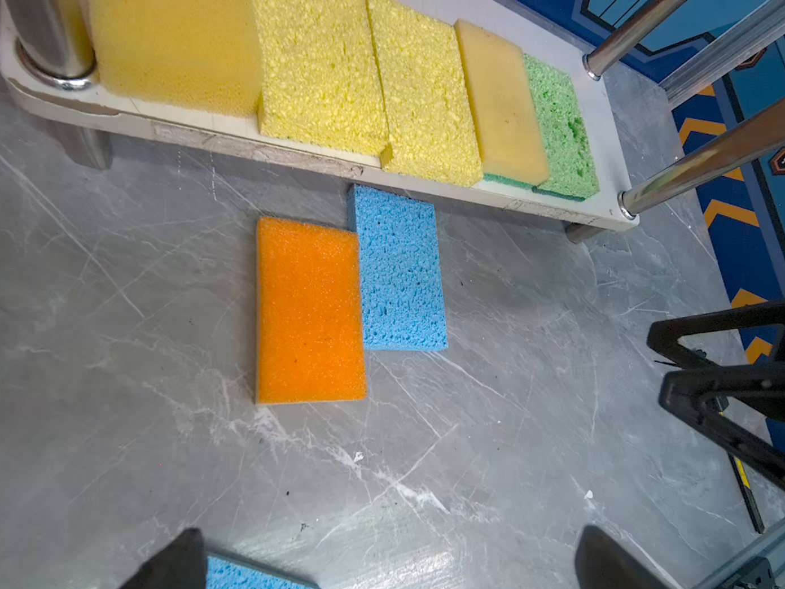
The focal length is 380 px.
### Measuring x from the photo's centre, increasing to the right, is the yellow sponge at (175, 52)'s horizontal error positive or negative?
negative

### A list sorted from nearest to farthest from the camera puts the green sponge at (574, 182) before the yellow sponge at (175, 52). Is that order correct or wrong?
wrong

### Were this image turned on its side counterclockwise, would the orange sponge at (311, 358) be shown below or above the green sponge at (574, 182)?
below

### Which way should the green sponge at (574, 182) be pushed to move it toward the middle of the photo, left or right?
left

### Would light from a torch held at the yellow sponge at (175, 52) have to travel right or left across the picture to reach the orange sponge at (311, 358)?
right

